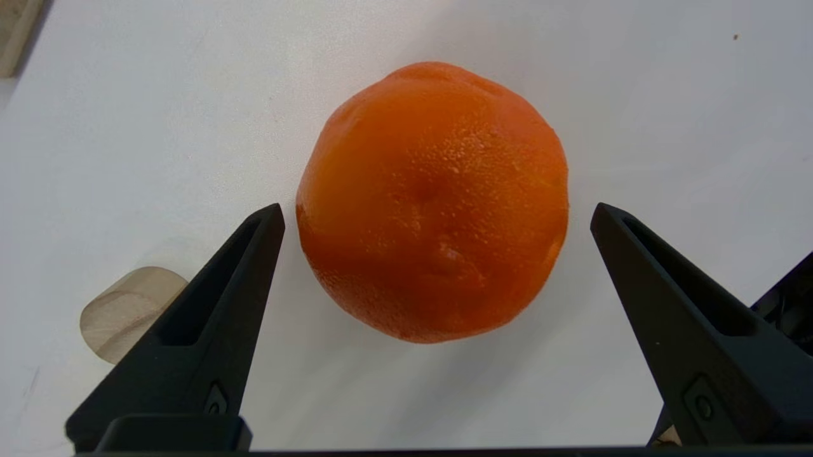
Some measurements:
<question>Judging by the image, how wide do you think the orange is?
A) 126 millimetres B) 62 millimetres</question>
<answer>B</answer>
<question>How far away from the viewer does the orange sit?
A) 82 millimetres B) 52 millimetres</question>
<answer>A</answer>
